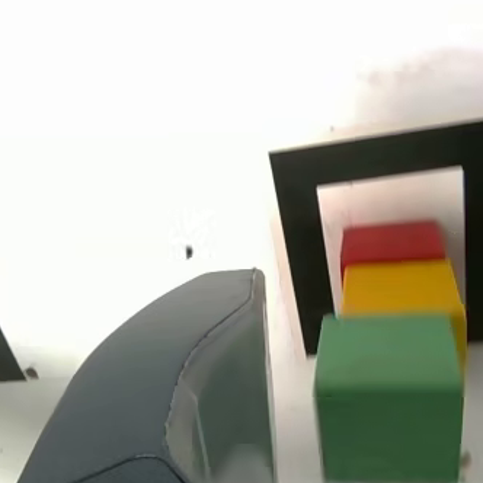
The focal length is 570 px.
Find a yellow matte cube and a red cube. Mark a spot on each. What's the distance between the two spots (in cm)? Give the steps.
Yellow matte cube: pixel (383, 287), depth ≈ 20.5 cm
Red cube: pixel (415, 240), depth ≈ 23.1 cm
Difference in the image plane ≈ 2.8 cm
Depth difference = 23.1 - 20.5 = 2.6 cm
Total distance = sqrt(difference in the image plane^2 + depth difference^2) = sqrt(2.8^2 + 2.6^2) = 3.8 cm
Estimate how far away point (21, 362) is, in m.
0.331
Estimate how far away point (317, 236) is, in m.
0.261
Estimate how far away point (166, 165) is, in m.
0.255
